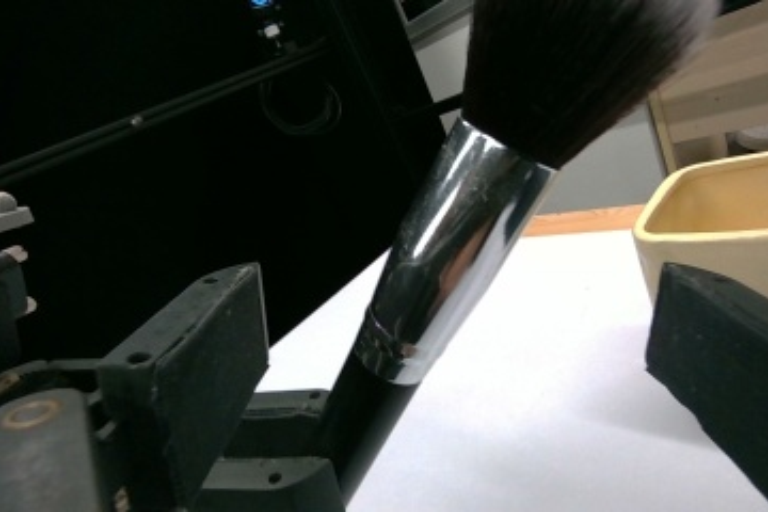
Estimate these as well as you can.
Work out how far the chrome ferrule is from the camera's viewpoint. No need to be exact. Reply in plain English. Roughly 3 inches from the viewpoint.
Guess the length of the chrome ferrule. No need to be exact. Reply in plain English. Probably 2 inches.
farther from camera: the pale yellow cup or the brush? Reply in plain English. I'd go with the pale yellow cup.
